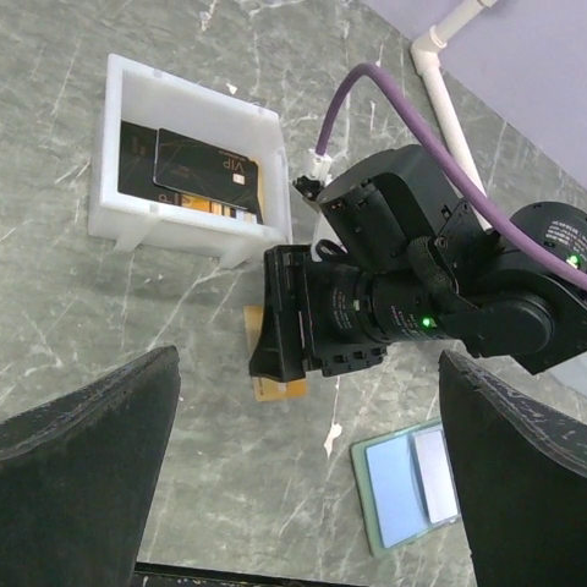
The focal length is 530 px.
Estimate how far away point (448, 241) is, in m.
0.288
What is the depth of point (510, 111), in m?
0.860
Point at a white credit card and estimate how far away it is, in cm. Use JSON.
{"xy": [428, 440], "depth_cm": 54.6}
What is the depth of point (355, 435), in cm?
51.1
